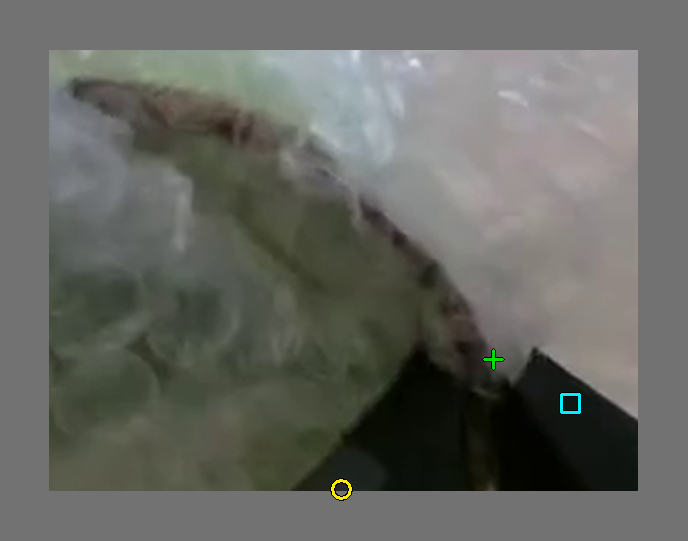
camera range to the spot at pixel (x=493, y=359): 0.095 m
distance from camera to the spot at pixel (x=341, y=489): 0.066 m
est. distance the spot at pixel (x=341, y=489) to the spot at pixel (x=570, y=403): 0.029 m
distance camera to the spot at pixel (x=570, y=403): 0.082 m
